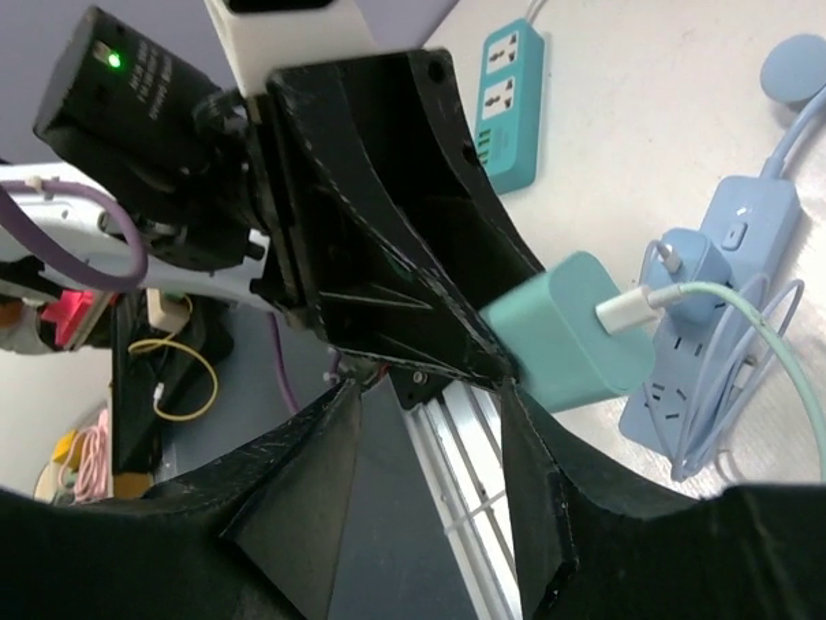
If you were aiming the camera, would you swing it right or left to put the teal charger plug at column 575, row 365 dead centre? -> right
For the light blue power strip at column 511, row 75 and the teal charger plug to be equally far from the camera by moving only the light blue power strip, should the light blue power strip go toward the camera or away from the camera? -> toward the camera
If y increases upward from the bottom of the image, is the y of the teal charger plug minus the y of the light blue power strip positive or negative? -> negative
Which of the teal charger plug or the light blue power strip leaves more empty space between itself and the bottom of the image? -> the light blue power strip
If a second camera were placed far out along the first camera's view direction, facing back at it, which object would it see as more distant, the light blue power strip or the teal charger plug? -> the teal charger plug
